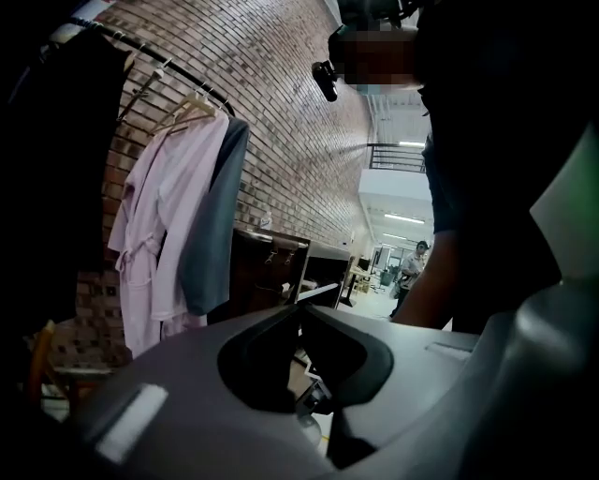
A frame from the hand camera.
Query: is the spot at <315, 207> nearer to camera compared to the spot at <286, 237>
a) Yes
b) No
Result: b) No
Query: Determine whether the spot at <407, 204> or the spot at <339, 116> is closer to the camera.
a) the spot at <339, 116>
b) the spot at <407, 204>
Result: a) the spot at <339, 116>
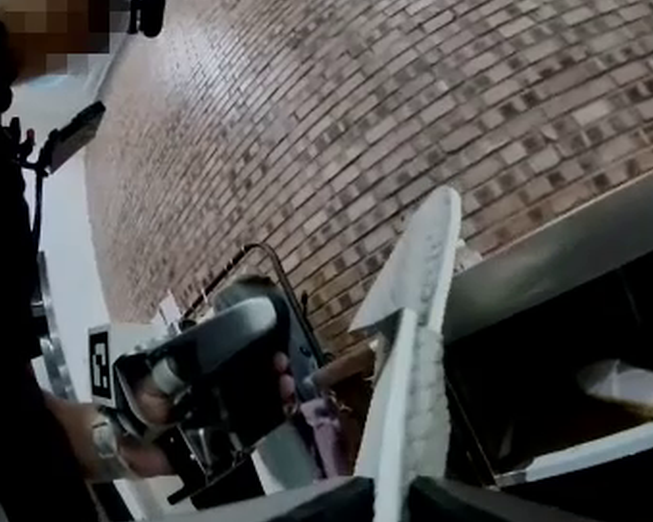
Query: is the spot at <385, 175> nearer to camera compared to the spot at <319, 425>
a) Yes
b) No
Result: b) No
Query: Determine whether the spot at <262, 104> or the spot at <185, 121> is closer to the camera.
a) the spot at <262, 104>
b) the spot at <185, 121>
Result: a) the spot at <262, 104>
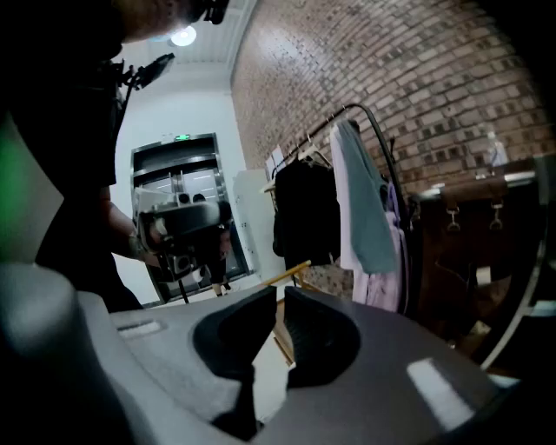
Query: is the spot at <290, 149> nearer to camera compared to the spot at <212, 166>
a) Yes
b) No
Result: a) Yes
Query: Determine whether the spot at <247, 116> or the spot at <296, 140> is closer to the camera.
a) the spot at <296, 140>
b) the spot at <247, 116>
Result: a) the spot at <296, 140>
